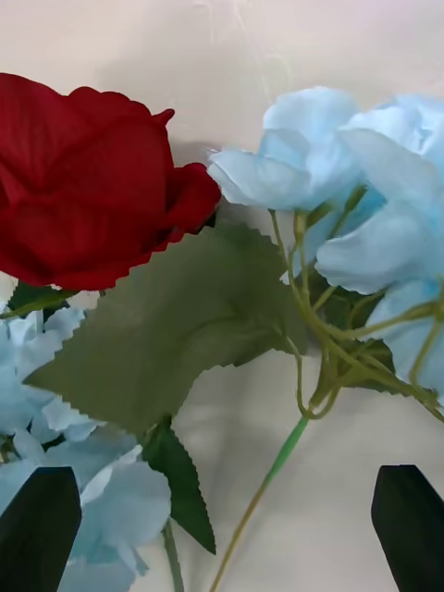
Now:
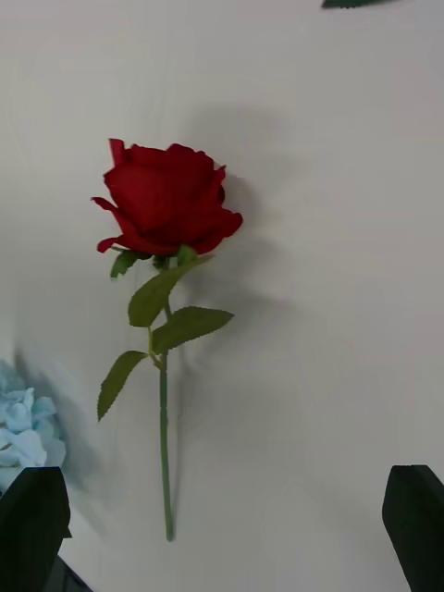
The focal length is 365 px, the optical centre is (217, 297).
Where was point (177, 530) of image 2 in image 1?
out of view
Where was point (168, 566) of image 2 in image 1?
out of view
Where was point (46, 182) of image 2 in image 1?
out of view
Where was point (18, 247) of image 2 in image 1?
out of view
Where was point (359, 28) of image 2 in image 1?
out of view
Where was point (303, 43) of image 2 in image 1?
out of view
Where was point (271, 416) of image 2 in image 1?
[244, 397]
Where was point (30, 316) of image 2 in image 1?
out of view
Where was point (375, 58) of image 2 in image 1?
out of view
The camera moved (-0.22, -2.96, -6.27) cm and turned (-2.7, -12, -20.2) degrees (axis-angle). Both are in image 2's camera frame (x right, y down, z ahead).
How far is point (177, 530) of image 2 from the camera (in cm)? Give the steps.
Match in image 1: out of view, so can't triangulate
Depth by eye ~ 30.6 cm
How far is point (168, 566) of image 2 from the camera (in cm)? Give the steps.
Match in image 1: out of view, so can't triangulate
Depth by eye ~ 31.7 cm
